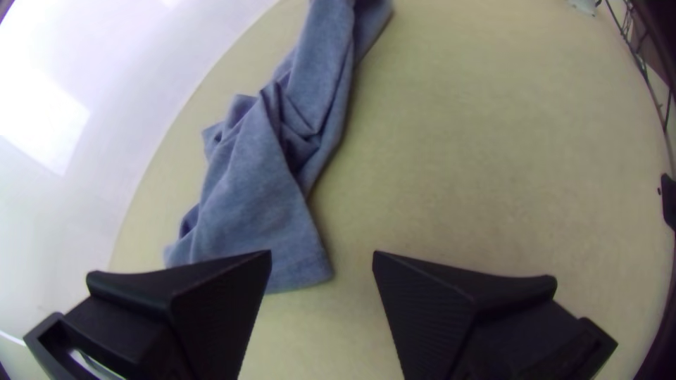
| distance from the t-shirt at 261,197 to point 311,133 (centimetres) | 6 |
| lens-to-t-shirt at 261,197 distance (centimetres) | 15 |
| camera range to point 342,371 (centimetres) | 12 |
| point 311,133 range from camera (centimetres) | 18 |
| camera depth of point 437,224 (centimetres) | 13 |
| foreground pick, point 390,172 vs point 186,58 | point 390,172 |
